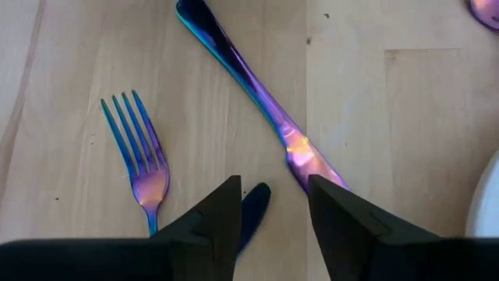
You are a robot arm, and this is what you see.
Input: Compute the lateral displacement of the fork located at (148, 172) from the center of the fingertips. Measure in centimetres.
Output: 7.1 centimeters to the left.
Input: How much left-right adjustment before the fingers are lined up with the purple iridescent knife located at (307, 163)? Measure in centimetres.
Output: 2.1 centimeters to the right.
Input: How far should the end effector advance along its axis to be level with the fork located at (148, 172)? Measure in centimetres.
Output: 3.7 centimeters.
